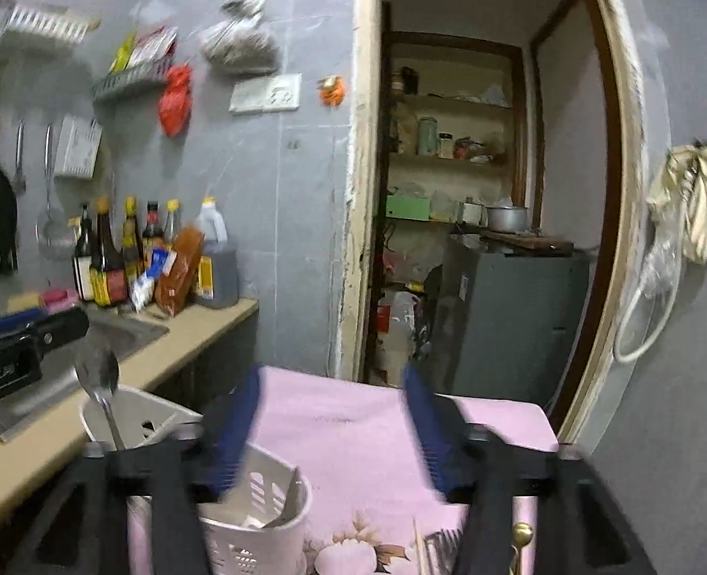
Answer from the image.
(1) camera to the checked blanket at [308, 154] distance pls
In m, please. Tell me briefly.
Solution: I can't tell, because I don't see any checked blanket.
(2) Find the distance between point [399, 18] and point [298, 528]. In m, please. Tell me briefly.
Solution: Looks like 2.272 m.
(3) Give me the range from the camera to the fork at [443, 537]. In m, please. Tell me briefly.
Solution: Estimated at 0.229 m.
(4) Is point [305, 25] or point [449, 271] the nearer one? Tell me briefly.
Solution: Point [305, 25] is closer.
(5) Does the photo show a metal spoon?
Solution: yes
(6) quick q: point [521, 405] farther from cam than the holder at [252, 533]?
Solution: yes
